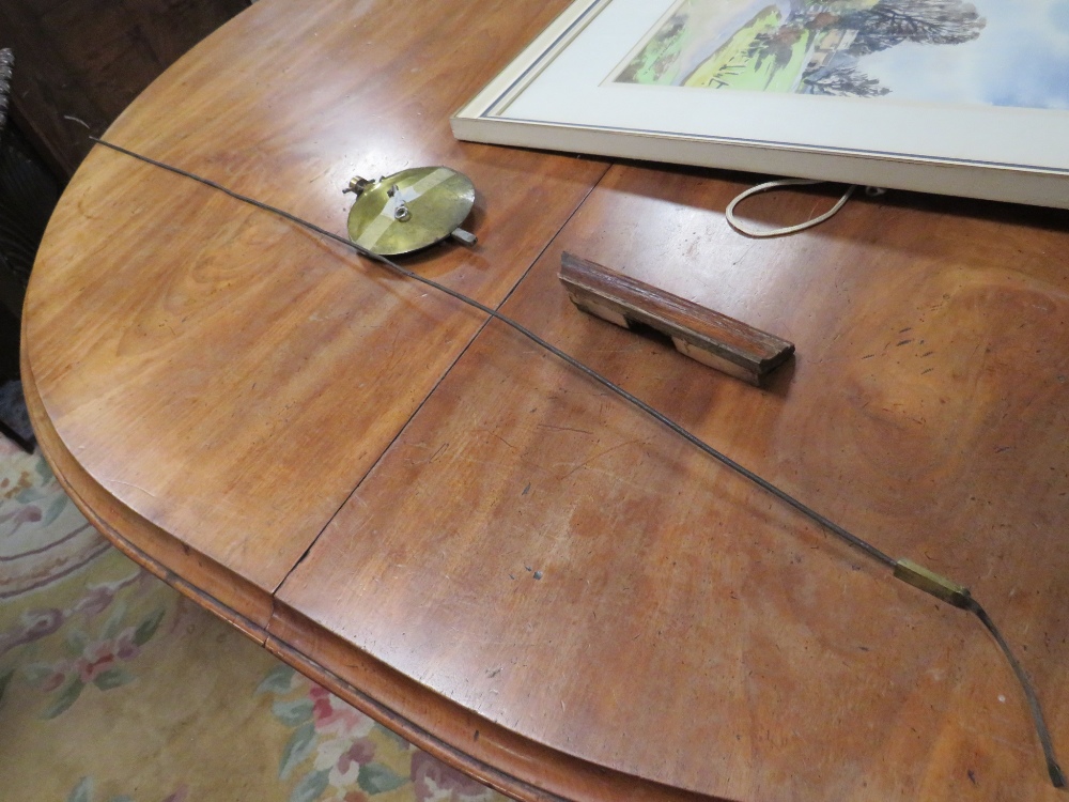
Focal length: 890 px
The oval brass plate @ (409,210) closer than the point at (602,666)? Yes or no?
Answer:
no
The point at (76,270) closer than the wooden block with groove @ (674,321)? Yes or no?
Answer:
no
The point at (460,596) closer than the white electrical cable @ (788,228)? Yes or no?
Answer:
yes
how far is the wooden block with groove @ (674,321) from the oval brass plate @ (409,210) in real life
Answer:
around 33.0 cm
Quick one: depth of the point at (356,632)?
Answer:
around 65.0 cm
